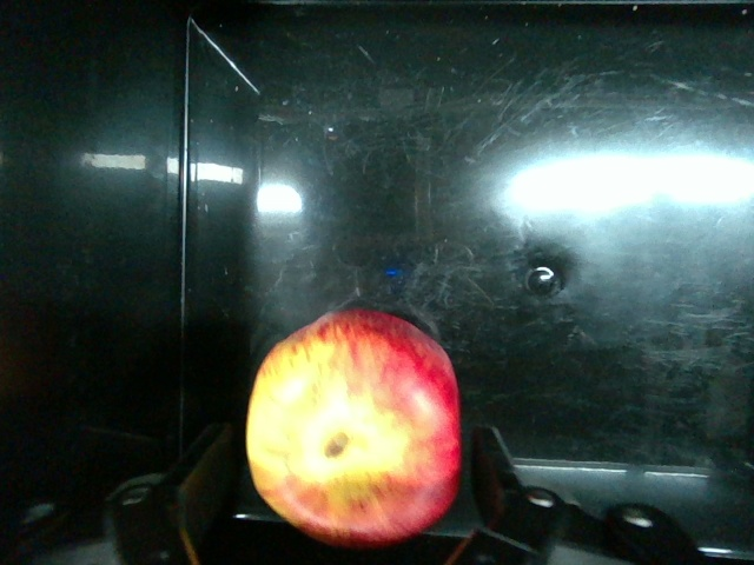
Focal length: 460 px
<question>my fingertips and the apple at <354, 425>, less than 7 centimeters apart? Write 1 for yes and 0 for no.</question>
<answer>1</answer>
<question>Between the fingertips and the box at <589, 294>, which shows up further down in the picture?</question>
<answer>the fingertips</answer>
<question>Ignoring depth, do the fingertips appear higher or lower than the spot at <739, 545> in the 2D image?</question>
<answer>higher</answer>
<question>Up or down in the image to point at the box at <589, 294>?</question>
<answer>up</answer>
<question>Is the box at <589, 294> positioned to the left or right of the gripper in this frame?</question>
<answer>right</answer>
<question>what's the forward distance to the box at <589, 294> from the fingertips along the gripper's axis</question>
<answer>approx. 2.1 centimeters</answer>
